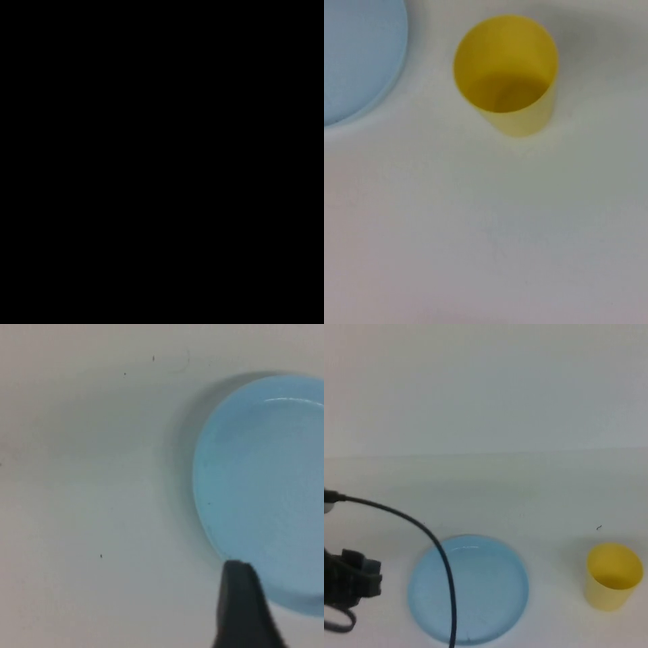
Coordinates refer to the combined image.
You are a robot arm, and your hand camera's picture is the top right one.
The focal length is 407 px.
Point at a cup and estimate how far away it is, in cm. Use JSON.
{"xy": [506, 71], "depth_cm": 36.8}
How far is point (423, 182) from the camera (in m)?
0.379
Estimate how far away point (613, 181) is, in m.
0.361
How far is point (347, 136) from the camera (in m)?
0.396
